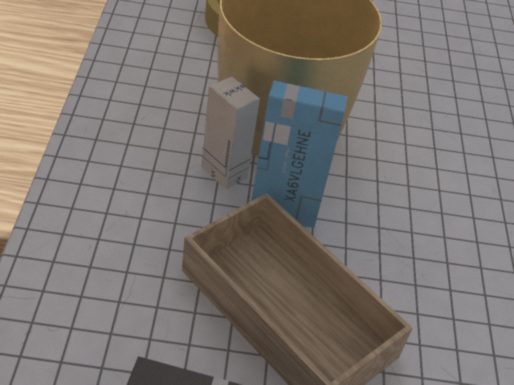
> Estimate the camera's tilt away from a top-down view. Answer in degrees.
45
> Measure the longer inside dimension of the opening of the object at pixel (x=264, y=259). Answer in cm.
13.4
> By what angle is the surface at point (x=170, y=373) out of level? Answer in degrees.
0
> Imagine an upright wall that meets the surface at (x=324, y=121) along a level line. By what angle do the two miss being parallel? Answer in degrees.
0
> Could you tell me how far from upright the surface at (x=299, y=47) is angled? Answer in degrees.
6
